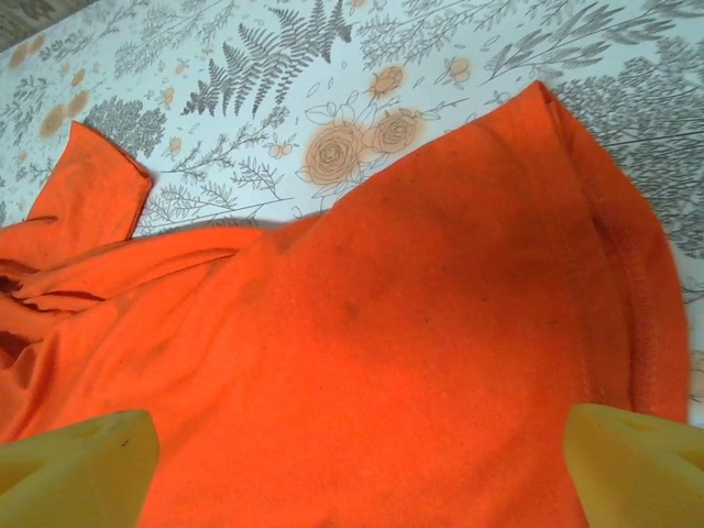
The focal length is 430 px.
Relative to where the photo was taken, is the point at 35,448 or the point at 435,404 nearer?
the point at 35,448

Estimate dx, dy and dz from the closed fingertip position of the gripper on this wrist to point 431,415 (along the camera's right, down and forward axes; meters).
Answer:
(0.032, 0.031, 0.094)

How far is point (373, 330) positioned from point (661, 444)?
0.138 meters

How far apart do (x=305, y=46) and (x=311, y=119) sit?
6.6 cm

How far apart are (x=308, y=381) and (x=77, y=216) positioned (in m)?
0.281

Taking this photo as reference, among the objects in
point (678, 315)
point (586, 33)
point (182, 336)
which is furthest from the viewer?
point (182, 336)

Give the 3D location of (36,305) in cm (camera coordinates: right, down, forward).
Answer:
(-25.5, 3.3, 34.0)

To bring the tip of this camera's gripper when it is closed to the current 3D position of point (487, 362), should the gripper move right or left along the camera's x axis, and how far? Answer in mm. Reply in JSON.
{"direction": "right", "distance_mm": 54}

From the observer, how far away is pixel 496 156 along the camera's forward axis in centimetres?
20.8

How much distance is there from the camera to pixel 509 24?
24.1 centimetres

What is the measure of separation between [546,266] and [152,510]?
0.834ft

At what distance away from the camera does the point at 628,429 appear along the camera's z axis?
0.077m

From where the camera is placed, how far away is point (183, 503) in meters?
0.242

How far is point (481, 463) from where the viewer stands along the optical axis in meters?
0.176

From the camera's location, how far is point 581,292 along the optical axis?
175 millimetres

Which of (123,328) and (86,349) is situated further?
(86,349)

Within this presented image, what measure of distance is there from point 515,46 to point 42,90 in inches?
20.29

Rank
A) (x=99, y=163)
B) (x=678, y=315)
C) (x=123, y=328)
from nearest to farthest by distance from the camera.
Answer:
(x=678, y=315)
(x=123, y=328)
(x=99, y=163)

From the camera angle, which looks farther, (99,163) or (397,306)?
(99,163)

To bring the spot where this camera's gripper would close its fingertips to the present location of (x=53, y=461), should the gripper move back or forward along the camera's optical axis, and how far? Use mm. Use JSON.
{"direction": "back", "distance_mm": 25}

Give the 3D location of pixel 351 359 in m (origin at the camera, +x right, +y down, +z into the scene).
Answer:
(-0.002, 0.045, 0.205)

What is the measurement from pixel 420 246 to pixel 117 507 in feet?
0.504

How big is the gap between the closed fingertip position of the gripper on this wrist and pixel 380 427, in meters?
0.114

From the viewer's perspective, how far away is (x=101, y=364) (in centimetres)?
28.4

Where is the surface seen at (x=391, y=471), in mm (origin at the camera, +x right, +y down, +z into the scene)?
(16, 95, 196)

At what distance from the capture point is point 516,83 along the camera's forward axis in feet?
0.752

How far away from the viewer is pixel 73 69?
1.523ft
